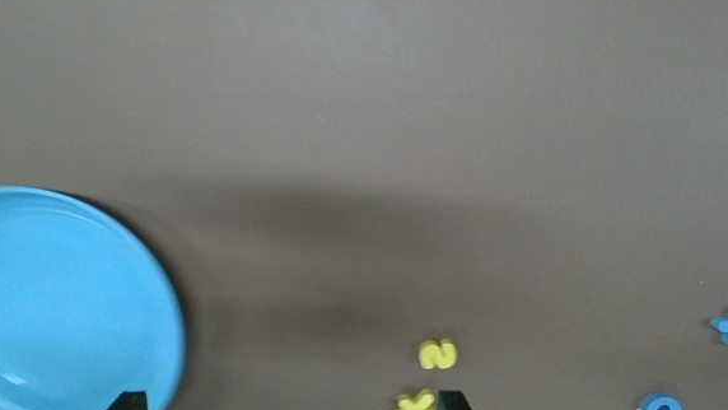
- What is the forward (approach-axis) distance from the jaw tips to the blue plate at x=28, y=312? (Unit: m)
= 0.178
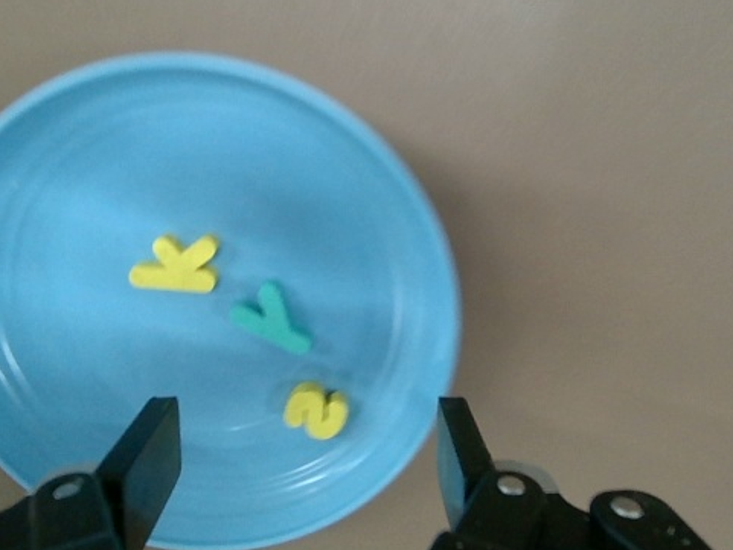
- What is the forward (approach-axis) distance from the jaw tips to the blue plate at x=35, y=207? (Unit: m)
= 0.066
